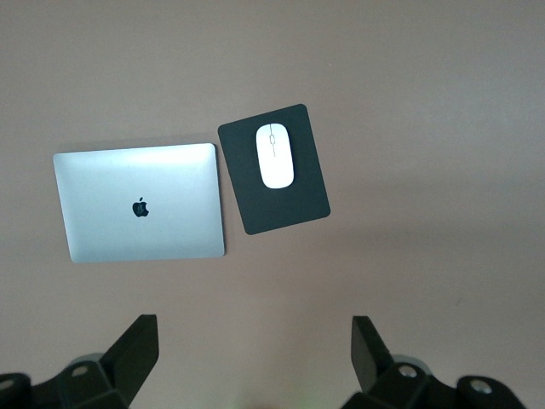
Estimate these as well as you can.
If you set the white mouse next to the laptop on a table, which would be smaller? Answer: The white mouse
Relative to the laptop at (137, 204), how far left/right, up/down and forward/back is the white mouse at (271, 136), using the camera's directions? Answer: Right 25.0 centimeters, up 11.6 centimeters, back 4.2 centimeters
